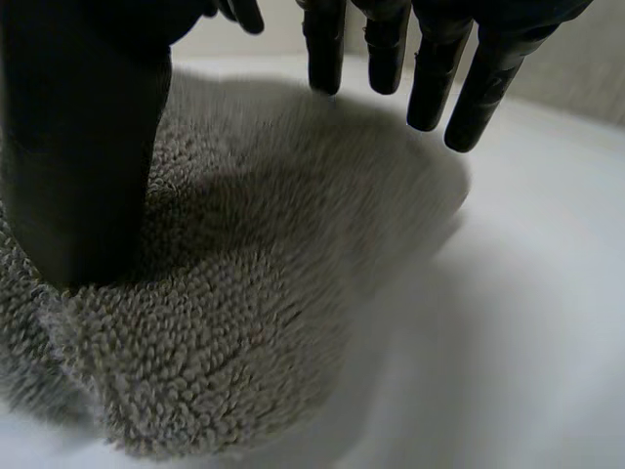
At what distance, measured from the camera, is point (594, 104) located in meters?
0.55

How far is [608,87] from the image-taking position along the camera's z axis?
0.53 metres

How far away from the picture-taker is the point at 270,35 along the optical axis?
800 millimetres

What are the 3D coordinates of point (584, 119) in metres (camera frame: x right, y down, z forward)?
(0.401, -0.162, 0.554)

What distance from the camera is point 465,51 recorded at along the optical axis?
669 mm

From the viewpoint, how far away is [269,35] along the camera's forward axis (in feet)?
2.62

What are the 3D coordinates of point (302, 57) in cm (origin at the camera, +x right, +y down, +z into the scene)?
(-1.5, -37.0, 81.5)

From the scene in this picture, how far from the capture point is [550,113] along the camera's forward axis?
570 mm

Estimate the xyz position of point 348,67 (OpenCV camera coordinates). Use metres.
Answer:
(0.078, -0.325, 0.762)

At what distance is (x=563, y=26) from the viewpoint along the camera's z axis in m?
0.55

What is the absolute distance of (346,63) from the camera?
80.7 cm

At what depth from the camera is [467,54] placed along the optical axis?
0.67m
